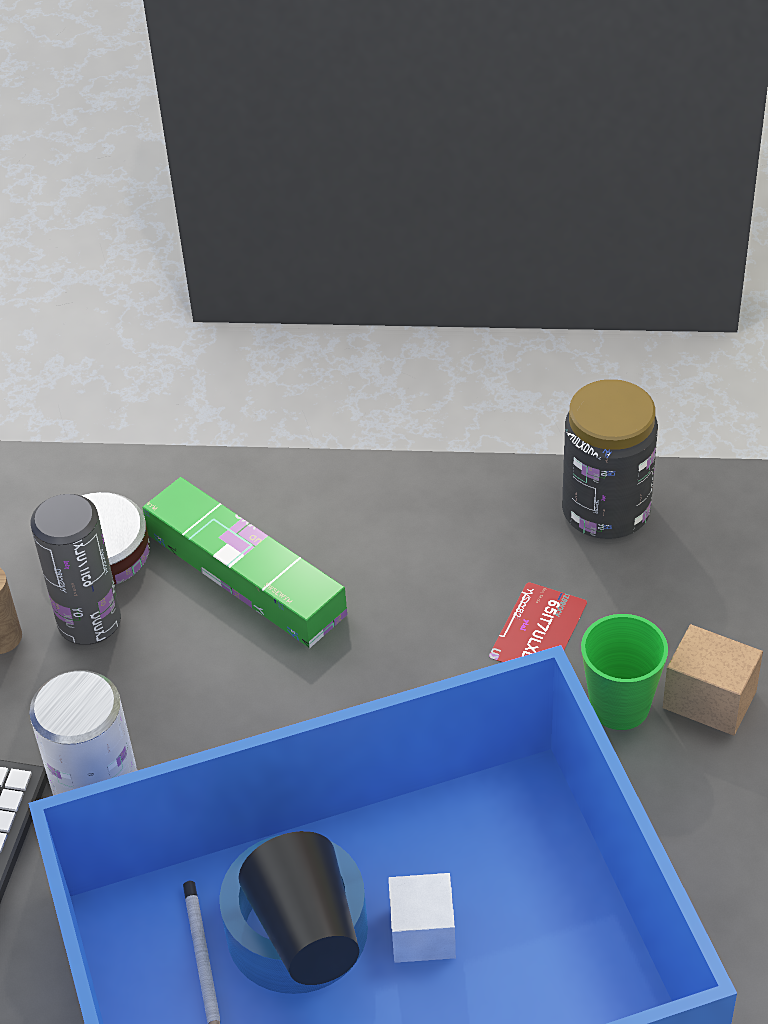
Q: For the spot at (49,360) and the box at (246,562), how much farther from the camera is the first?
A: Around 5.0 feet deeper.
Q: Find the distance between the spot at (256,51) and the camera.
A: Approximately 9.1 feet.
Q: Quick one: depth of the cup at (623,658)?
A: Its depth is about 5.1 feet.
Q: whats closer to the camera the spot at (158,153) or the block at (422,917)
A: That's the block at (422,917).
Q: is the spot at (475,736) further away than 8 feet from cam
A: nope
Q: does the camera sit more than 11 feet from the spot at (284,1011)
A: nope
